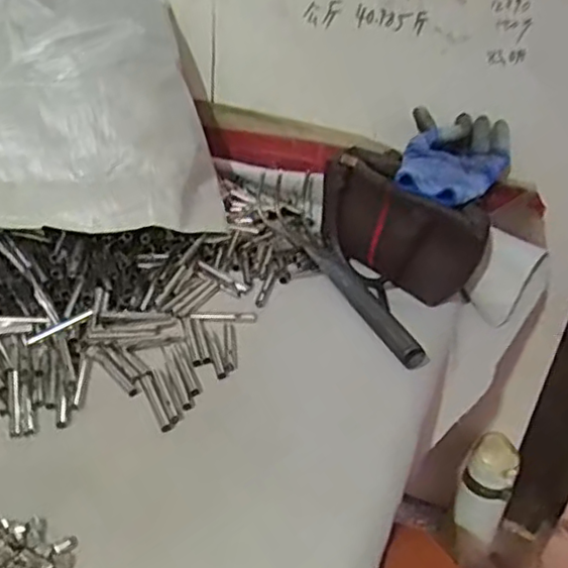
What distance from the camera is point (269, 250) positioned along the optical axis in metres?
0.781

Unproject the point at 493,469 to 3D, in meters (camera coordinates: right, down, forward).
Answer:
(0.269, 0.238, 0.861)

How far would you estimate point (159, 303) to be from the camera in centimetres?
69.2

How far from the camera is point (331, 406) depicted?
1.863 feet

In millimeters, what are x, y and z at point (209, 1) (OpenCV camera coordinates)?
(-89, -338, 824)

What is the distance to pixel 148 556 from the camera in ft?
1.524

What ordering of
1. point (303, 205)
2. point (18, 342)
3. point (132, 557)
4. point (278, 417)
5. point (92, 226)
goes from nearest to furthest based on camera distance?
point (132, 557) < point (278, 417) < point (18, 342) < point (92, 226) < point (303, 205)

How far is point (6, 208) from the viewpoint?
0.706 meters

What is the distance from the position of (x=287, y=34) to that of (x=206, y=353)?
0.397m

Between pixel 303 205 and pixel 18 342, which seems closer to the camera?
pixel 18 342

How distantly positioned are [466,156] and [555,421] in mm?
413

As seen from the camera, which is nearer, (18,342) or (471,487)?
(18,342)

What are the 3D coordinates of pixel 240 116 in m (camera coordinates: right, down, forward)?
(-0.055, -0.211, 0.865)

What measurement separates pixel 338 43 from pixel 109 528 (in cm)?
56.6

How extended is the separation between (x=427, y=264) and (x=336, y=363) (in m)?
0.173

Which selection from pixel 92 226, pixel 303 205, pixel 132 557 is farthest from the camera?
pixel 303 205

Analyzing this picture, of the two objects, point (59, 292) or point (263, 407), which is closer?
point (263, 407)

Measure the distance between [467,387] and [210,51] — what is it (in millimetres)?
509

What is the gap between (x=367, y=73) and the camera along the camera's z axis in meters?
0.781

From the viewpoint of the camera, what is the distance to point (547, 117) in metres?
0.757

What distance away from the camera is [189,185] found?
746mm

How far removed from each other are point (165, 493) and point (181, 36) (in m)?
0.585

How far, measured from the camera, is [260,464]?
0.522 metres
